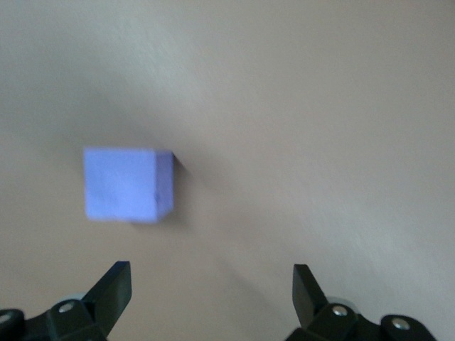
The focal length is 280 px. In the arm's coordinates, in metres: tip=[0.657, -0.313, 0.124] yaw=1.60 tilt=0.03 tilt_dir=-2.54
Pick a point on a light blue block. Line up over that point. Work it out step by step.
Light blue block: pixel (129, 181)
Where the gripper would land: (222, 225)
Gap right in the image: about -0.073 m
Gap up in the image: about 0.053 m
Image right, in the arm's axes = (cos(yaw), sin(yaw)) = (cos(1.60), sin(1.60)) = (-0.029, 1.000)
Image up, in the arm's axes = (-sin(yaw), cos(yaw)) = (-1.000, -0.029)
Move = gap right * image right + gap up * image up = -0.073 * (-0.029, 1.000) + 0.053 * (-1.000, -0.029) = (-0.051, -0.075) m
Target = tip + move = (0.657, -0.313) + (-0.051, -0.075) = (0.606, -0.388) m
Distance to move = sqrt((-0.051)^2 + (-0.075)^2) = 0.091 m
Lined up before the move (within 0.02 m)? 0.091 >= 0.02, so no
